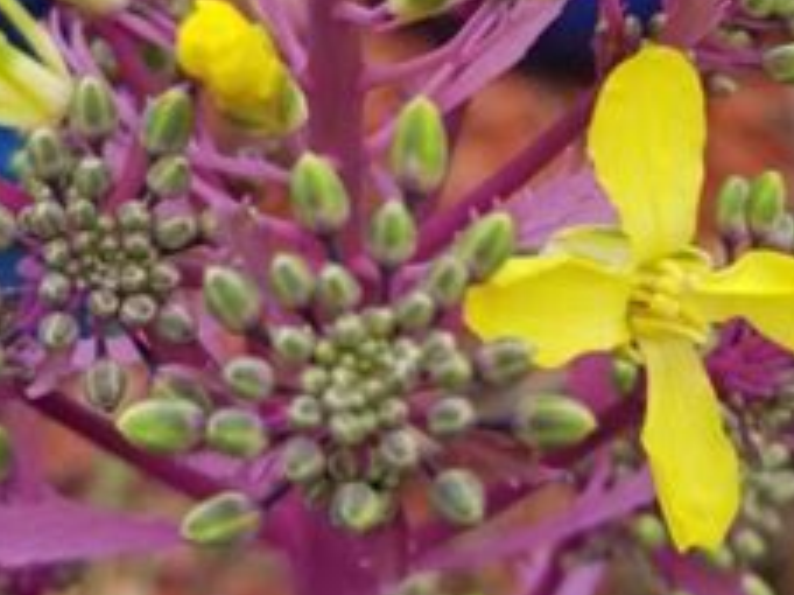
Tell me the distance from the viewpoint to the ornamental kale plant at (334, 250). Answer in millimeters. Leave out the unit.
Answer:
235
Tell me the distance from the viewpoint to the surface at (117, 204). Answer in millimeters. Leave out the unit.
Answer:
230
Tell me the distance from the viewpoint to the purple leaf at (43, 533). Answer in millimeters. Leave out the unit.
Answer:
250
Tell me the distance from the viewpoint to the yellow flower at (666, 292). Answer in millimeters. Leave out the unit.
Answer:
230
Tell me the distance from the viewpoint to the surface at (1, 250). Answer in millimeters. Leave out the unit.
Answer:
237
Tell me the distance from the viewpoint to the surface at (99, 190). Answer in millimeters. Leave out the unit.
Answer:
230
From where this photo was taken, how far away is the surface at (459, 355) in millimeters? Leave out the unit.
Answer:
227
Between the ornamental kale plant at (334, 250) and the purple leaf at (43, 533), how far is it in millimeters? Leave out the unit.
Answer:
35
